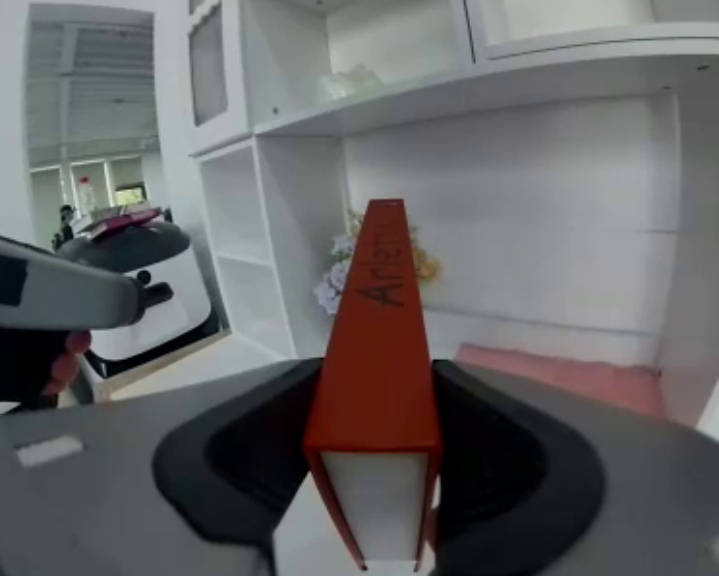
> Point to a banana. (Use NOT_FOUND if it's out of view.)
NOT_FOUND
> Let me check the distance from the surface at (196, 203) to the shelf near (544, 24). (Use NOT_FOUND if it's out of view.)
About 1364 mm, straight-line.
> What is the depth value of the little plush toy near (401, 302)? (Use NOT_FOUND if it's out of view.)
NOT_FOUND
